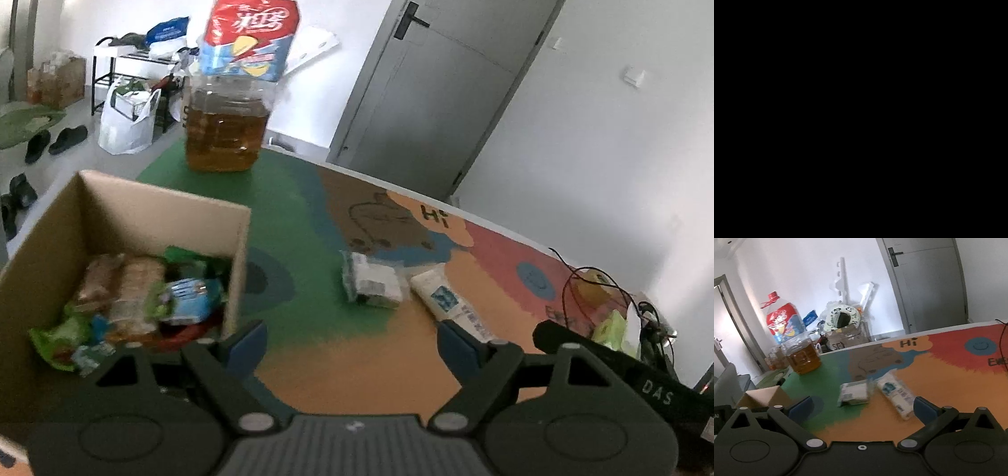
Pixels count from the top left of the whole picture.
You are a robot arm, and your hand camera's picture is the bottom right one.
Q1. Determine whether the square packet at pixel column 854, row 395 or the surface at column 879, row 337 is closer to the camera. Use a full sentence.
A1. Measured from the camera, the closer of the square packet at pixel column 854, row 395 and the surface at column 879, row 337 is the square packet at pixel column 854, row 395.

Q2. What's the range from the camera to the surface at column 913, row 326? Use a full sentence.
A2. From the look of it, the surface at column 913, row 326 is 190 cm from the camera.

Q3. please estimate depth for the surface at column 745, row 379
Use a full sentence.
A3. Measured from the camera, the surface at column 745, row 379 is 136 cm away.

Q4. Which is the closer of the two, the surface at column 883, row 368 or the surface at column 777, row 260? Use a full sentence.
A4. Of the surface at column 883, row 368 and the surface at column 777, row 260, the camera is closer to the surface at column 883, row 368.

